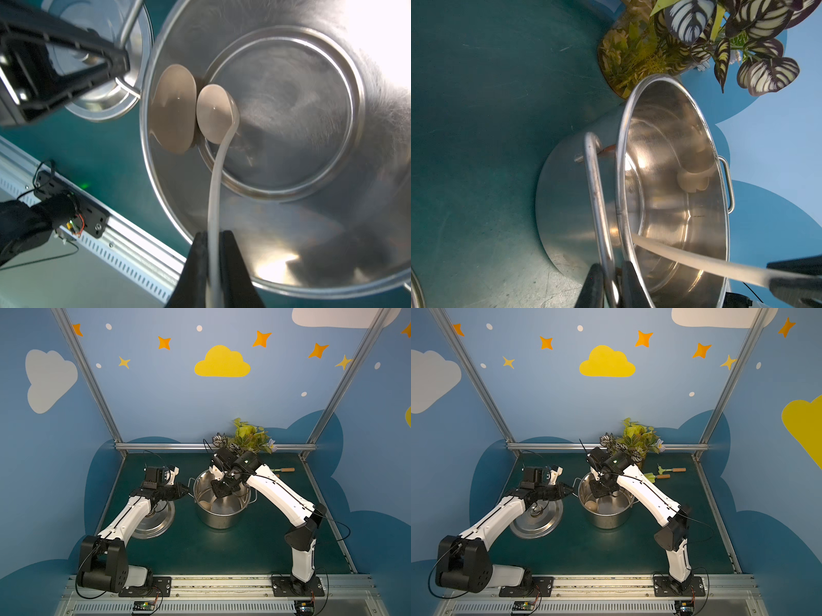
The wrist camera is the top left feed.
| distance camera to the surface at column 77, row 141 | 0.384m. |
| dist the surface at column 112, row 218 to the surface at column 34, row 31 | 0.378m. |
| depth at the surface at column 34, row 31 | 0.102m. |
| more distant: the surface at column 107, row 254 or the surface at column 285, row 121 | The surface at column 107, row 254. |
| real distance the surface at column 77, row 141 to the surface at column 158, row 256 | 0.294m. |
